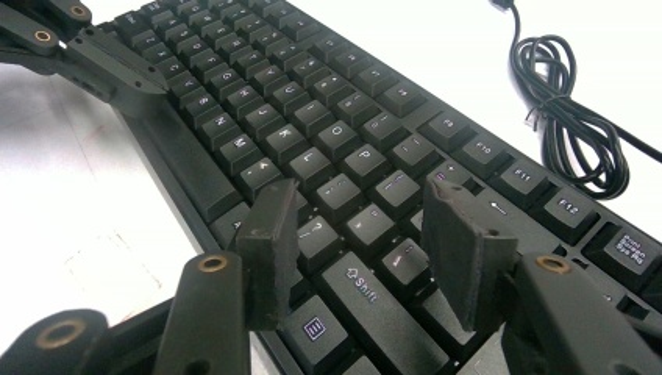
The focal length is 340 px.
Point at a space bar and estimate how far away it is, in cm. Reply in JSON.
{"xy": [214, 197], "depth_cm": 13.9}
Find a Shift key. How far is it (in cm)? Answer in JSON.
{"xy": [384, 327], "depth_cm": 10.6}
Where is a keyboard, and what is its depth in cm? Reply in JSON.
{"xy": [291, 105], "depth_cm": 16.7}
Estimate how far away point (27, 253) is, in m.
0.149
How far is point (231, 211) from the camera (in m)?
0.134
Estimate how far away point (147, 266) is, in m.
0.143
